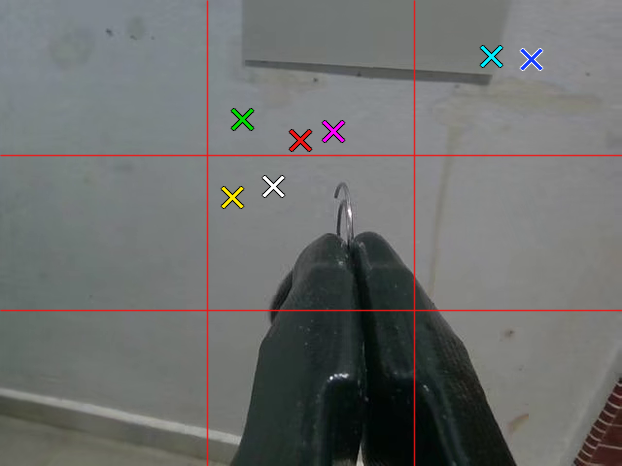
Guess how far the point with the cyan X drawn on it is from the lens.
about 45.4 centimetres
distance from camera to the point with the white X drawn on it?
about 57.9 centimetres
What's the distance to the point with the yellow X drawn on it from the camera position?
about 60.0 centimetres
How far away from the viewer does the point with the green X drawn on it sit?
about 54.4 centimetres
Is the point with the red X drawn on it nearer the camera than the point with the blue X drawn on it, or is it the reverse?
the point with the blue X drawn on it
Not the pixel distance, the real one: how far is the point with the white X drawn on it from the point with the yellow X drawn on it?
about 6.9 centimetres
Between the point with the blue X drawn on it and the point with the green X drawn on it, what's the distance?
about 36.0 centimetres
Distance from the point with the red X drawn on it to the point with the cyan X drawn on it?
about 25.0 centimetres
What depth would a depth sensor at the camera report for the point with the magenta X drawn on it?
about 52.7 centimetres
